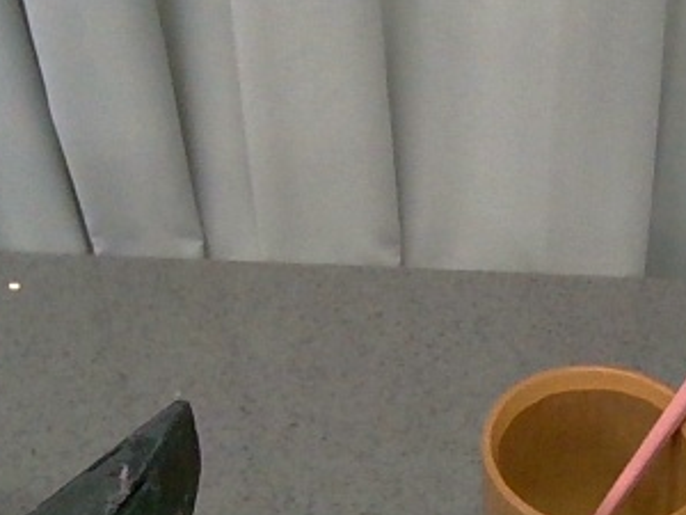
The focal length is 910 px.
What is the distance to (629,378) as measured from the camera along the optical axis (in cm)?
33.4

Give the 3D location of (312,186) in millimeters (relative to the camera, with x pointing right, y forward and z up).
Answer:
(-19, 617, 48)

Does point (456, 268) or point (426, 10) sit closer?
point (426, 10)

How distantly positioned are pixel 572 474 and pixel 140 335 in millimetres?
327

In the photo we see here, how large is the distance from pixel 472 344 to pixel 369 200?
4.92 inches

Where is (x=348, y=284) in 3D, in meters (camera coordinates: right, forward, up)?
(0.005, 0.630, -0.018)

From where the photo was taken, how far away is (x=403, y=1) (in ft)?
1.85

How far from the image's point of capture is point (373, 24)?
55.4 cm

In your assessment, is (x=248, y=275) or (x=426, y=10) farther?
(x=248, y=275)

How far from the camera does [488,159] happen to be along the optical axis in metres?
0.60

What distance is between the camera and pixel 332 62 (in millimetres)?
561

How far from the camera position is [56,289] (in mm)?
654

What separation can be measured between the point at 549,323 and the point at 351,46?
0.21m

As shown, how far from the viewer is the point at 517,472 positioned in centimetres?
34.5

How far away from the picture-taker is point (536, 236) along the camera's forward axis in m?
0.61

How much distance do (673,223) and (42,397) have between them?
0.42 metres

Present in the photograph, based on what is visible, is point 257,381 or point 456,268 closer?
point 257,381

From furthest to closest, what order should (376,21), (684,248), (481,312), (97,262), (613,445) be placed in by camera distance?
(97,262) > (684,248) > (481,312) > (376,21) > (613,445)

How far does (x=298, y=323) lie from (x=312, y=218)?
7.8 cm

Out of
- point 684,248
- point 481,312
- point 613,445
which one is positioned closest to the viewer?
point 613,445

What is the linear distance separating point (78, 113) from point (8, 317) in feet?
0.46

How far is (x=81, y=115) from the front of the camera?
24.02 inches

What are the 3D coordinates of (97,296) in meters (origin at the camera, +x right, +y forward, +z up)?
(-0.162, 0.642, -0.025)
